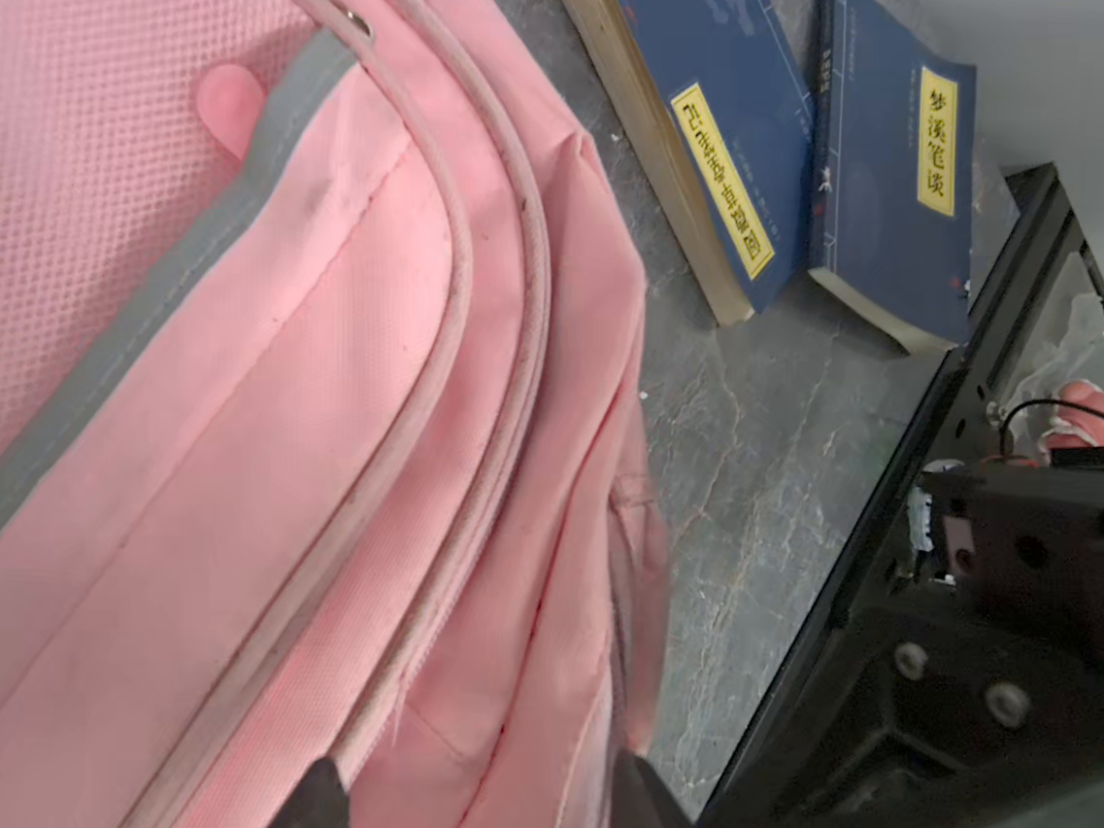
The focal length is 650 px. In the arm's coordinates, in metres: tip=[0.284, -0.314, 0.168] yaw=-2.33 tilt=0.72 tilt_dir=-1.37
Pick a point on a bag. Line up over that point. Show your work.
Bag: pixel (63, 426)
Where the gripper would land: (372, 697)
Offset right in the image: about -0.059 m
Offset up in the image: about 0.052 m
Image right, in the arm's axes = (cos(yaw), sin(yaw)) = (cos(-2.33), sin(-2.33)) = (-0.688, -0.725)
Image up, in the arm's axes = (-sin(yaw), cos(yaw)) = (0.725, -0.688)
Move = offset right * image right + offset up * image up = -0.059 * (-0.688, -0.725) + 0.052 * (0.725, -0.688) = (0.078, 0.007) m
New position = tip + move = (0.284, -0.314) + (0.078, 0.007) = (0.362, -0.307) m
Length of the move = sqrt(0.078^2 + 0.007^2) = 0.078 m
Lined up before the move (within 0.02 m)? 0.078 >= 0.02, so no
